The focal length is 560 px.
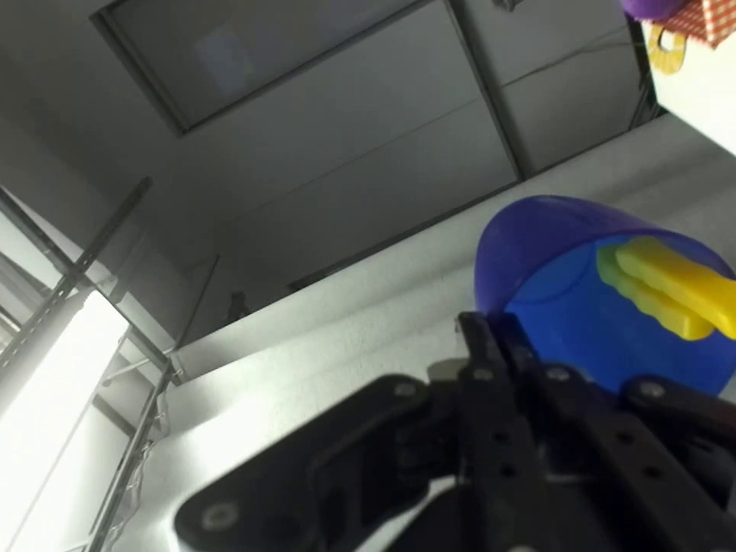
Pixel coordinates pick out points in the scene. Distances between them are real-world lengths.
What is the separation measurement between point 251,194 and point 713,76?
2691 millimetres

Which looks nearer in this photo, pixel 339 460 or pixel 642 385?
pixel 339 460

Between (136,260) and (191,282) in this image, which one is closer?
(136,260)

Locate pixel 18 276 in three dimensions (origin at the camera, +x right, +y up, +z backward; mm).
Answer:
(-1545, -2, -2530)

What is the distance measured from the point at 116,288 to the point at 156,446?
0.77m

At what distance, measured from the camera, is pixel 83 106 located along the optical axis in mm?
2914

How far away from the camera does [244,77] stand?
2.88m

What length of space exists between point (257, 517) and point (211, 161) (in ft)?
10.42

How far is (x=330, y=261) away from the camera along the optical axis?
11.257 ft

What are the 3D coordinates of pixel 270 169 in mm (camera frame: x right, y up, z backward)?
(-537, 589, -3107)

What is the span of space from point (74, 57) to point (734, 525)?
328.6 cm

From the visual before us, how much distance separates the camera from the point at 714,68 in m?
0.74

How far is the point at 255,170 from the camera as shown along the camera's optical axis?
122.55 inches

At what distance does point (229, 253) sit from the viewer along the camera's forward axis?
339.2 cm

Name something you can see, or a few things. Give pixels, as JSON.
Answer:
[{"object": "blue cup", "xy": [555, 223]}]

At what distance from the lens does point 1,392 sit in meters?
1.26

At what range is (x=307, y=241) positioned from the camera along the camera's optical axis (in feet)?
10.99

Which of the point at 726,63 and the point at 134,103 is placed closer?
the point at 726,63
